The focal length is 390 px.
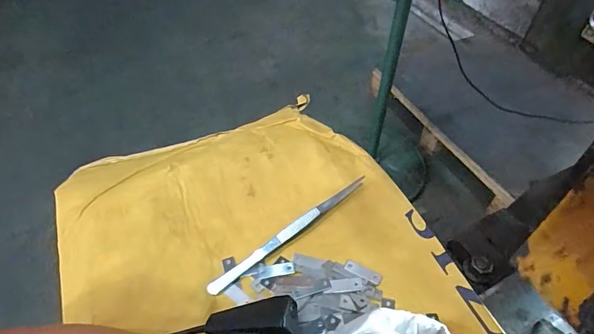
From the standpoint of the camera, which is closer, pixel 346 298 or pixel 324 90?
pixel 346 298

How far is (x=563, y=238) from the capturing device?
186 mm

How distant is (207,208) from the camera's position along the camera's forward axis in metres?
0.408

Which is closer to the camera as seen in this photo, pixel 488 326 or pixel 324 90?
pixel 488 326

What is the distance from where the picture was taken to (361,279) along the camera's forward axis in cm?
35.7

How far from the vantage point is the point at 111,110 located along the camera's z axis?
6.143 feet

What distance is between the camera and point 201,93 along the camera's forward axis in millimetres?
1831

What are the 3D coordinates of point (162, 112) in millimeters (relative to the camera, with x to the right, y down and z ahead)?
(-652, -266, 1863)

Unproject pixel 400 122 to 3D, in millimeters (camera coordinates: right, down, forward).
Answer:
(374, -161, 1396)

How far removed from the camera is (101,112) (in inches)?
73.38

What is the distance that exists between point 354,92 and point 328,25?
453 millimetres

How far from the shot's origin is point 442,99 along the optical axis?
1497 millimetres

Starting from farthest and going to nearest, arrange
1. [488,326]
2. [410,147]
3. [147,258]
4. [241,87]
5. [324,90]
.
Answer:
[241,87] > [324,90] > [410,147] > [147,258] > [488,326]

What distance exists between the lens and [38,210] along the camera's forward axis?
4.619ft

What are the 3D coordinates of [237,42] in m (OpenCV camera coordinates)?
(-0.279, -0.585, 1.808)

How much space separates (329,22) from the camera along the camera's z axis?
1.844 m

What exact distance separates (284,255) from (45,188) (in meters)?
1.470

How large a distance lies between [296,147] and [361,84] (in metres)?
1.212

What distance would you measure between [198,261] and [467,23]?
1776 mm

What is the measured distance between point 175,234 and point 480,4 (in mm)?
1740

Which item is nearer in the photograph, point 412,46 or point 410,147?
point 410,147

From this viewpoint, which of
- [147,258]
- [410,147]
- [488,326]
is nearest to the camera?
[488,326]
